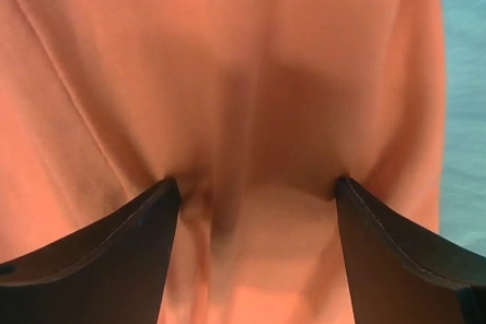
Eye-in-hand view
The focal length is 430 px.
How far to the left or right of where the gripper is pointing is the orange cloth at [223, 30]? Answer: Left 0.7 cm.
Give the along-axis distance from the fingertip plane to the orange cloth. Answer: Approx. 1.8 cm.
